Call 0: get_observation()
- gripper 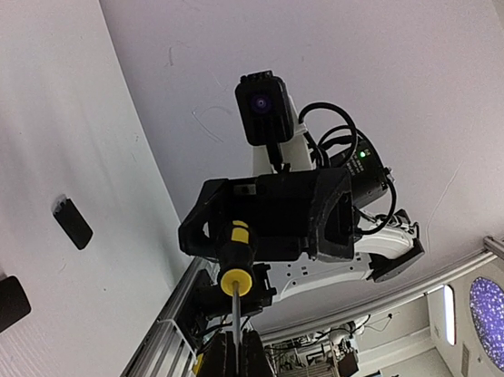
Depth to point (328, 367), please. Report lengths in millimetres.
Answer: 2742 mm
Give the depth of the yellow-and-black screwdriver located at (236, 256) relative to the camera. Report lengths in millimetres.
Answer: 149 mm
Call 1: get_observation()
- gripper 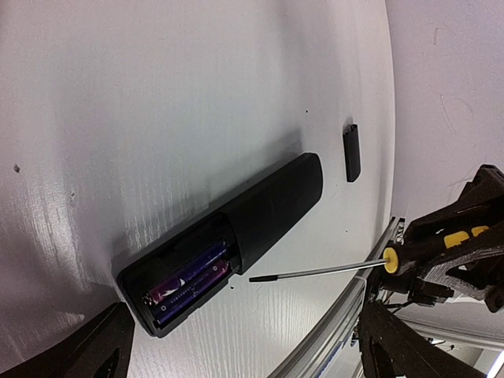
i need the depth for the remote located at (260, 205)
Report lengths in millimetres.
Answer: 139 mm
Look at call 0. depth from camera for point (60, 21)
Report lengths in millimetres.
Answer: 414 mm
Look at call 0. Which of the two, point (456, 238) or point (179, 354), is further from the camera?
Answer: point (456, 238)
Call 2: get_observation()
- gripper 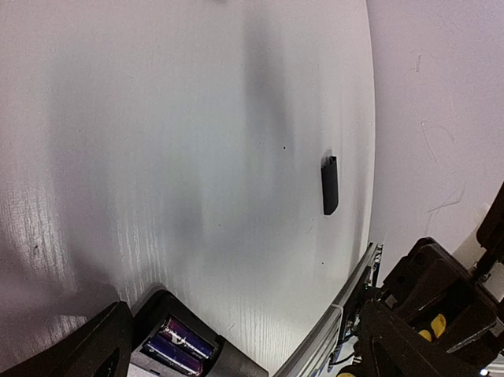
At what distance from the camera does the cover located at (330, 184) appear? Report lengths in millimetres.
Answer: 275 mm
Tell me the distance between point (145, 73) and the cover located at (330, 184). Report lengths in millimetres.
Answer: 226 mm
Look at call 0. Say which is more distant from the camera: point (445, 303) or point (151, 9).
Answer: point (445, 303)
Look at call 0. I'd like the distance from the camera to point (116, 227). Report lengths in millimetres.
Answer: 429 mm
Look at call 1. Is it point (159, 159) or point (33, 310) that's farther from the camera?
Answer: point (159, 159)
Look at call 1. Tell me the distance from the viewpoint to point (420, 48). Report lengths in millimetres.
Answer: 475 mm
